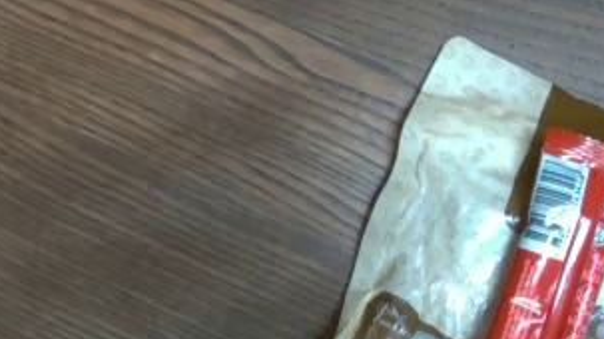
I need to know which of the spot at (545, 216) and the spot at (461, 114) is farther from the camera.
spot at (461, 114)
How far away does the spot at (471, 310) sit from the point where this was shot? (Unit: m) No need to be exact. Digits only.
0.22
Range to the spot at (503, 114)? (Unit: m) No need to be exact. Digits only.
0.25
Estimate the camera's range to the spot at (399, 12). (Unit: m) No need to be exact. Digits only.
0.26
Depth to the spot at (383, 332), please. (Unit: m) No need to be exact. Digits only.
0.24
